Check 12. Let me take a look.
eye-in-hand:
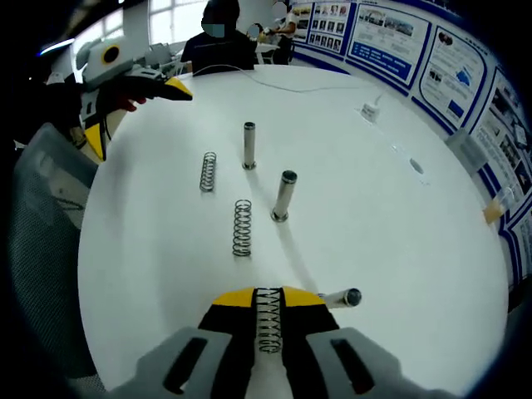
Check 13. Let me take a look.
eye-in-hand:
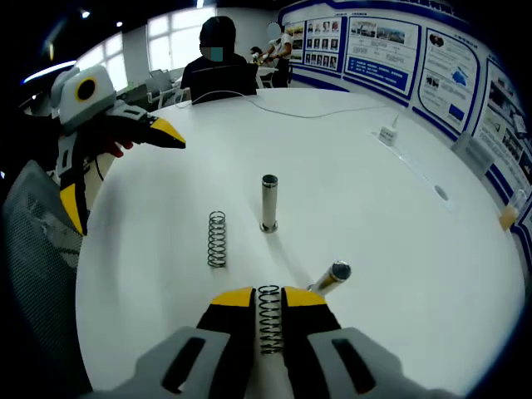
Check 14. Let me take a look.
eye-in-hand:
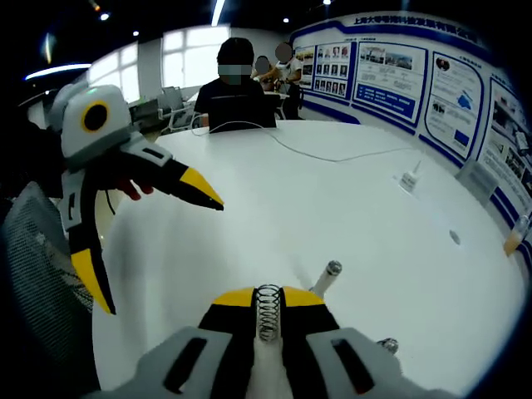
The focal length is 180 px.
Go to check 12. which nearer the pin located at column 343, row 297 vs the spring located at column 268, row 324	pin
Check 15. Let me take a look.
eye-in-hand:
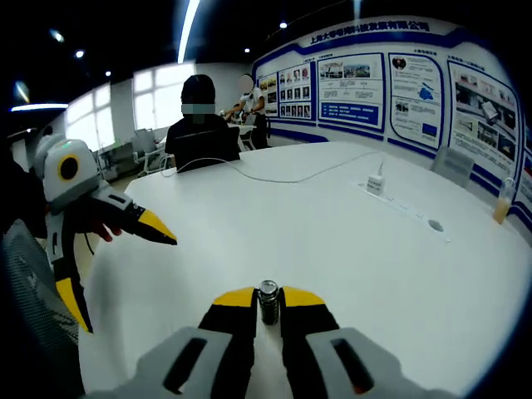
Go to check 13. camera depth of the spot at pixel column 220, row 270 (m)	0.135
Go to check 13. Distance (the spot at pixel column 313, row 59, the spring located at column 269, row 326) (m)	3.768
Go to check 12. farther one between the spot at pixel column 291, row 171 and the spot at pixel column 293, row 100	spot at pixel column 293, row 100
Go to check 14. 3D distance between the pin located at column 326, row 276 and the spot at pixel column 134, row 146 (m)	0.212
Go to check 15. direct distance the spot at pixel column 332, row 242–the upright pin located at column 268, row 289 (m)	0.146
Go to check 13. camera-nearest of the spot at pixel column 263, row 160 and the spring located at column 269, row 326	spring located at column 269, row 326
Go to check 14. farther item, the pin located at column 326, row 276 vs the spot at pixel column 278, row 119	spot at pixel column 278, row 119
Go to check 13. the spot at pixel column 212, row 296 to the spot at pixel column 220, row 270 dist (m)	0.024
